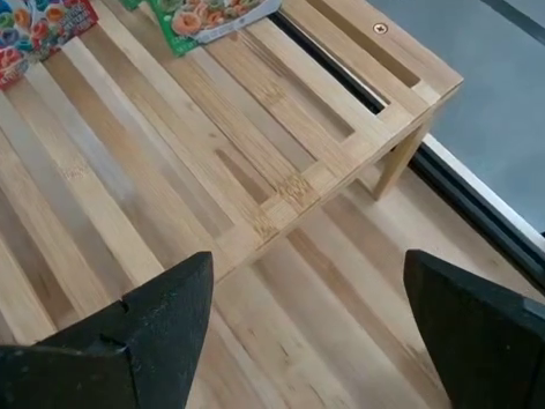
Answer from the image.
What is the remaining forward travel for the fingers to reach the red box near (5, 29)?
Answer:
11.9 cm
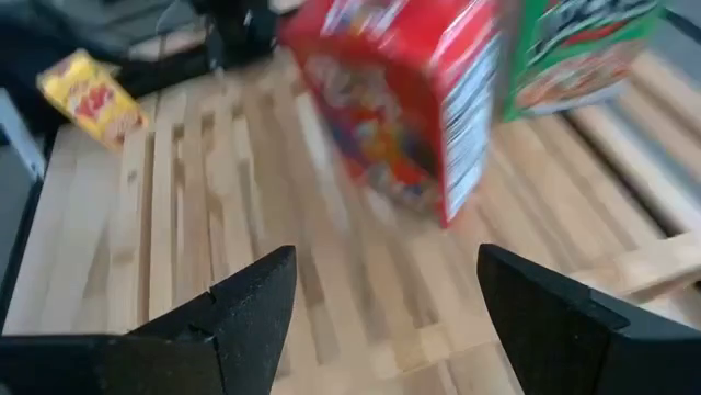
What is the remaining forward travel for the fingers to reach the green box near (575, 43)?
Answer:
10.9 cm
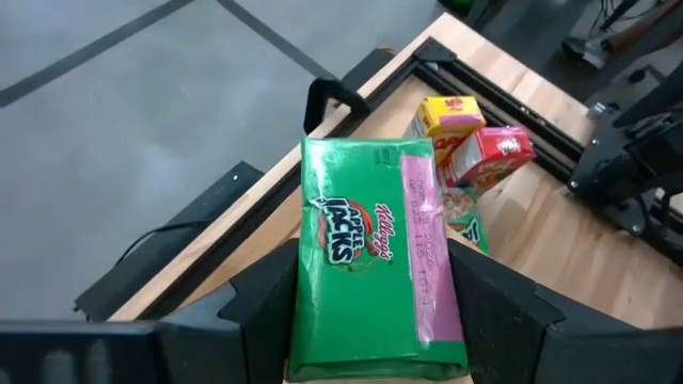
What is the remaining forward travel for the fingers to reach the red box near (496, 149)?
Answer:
29.9 cm
